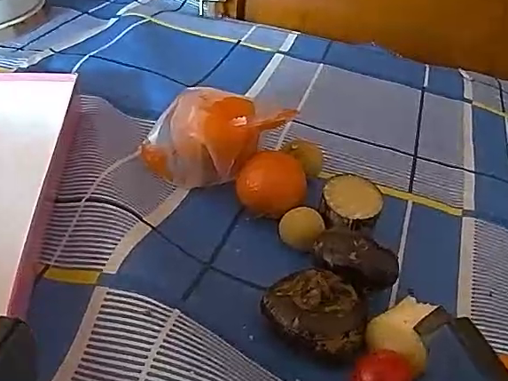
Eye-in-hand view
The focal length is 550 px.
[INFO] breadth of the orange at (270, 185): 3.8 cm.
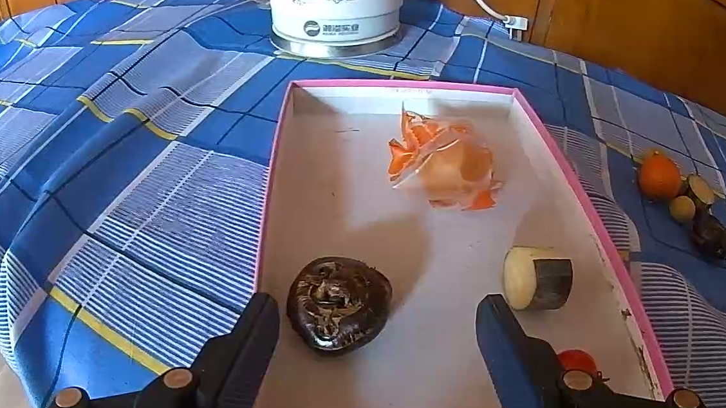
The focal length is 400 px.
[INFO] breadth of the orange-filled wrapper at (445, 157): 5.8 cm.
